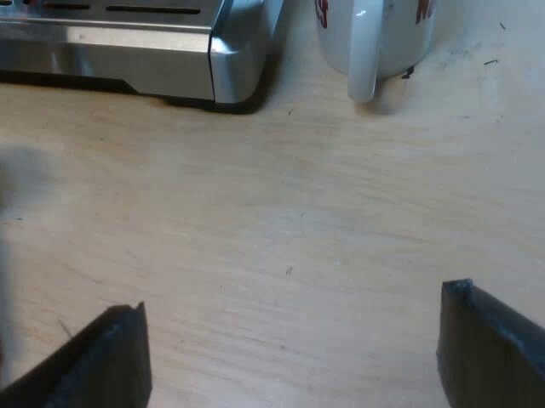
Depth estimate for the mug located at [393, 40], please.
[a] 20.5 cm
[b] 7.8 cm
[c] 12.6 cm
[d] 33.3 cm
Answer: d
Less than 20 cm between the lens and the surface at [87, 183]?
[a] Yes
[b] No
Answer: b
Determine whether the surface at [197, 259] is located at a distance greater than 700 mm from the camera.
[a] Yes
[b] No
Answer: b
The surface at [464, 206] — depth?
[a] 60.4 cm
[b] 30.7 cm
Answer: b
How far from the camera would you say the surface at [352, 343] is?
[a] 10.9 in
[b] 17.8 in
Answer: a
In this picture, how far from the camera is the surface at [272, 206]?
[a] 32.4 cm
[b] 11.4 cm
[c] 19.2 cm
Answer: a
